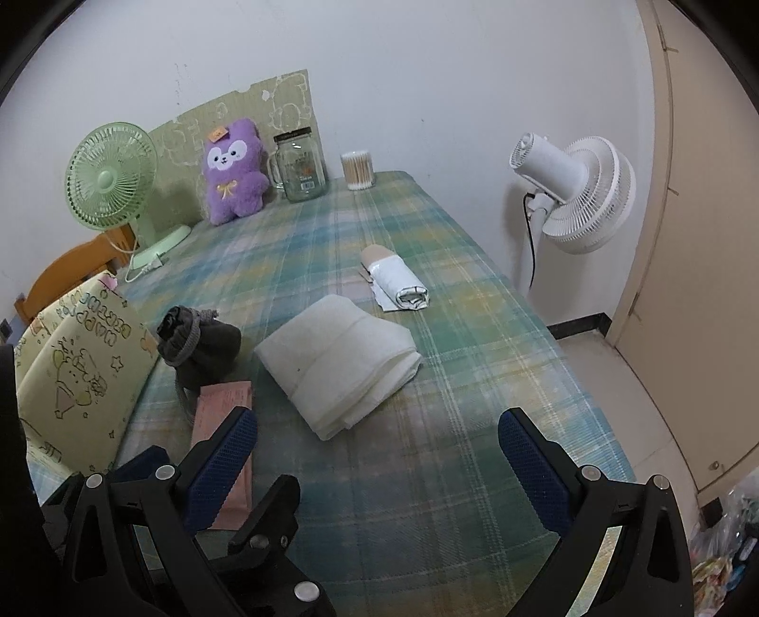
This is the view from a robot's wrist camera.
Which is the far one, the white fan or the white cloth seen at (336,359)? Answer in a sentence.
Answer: Of the white fan and the white cloth seen at (336,359), the more distant from the viewpoint is the white fan.
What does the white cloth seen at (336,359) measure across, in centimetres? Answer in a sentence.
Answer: Measured across, the white cloth seen at (336,359) comes to 7.0 cm.
